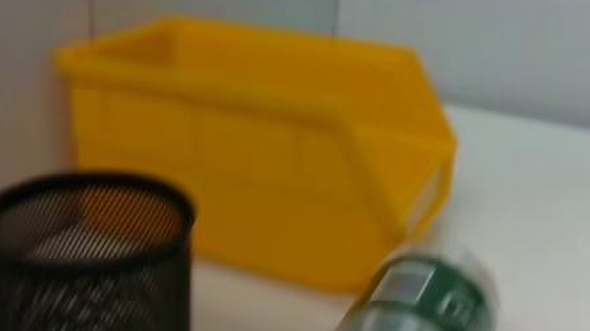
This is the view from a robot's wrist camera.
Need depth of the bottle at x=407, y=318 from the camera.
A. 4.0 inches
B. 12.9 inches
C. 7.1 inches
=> B
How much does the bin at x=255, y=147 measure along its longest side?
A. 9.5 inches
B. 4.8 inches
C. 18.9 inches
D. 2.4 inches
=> A
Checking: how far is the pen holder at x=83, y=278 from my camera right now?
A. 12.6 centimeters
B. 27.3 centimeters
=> B
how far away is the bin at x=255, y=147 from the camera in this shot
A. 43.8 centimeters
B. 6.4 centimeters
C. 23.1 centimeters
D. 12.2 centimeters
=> A
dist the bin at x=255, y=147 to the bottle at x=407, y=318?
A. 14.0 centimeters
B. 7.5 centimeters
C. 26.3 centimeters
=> A
